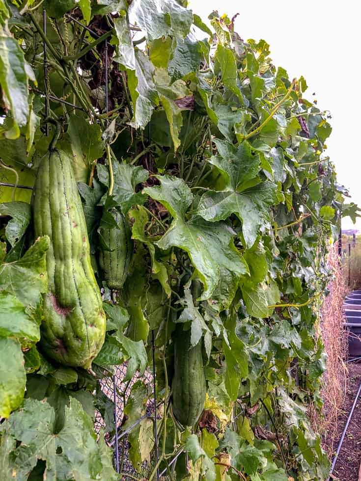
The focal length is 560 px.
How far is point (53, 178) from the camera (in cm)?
85.4
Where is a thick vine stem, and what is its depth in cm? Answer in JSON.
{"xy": [271, 112], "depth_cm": 121.3}
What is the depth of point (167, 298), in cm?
118.0
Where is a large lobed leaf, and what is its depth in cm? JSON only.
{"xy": [199, 239], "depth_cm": 101.8}
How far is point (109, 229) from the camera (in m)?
0.971
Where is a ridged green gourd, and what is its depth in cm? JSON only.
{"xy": [67, 266], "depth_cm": 83.5}
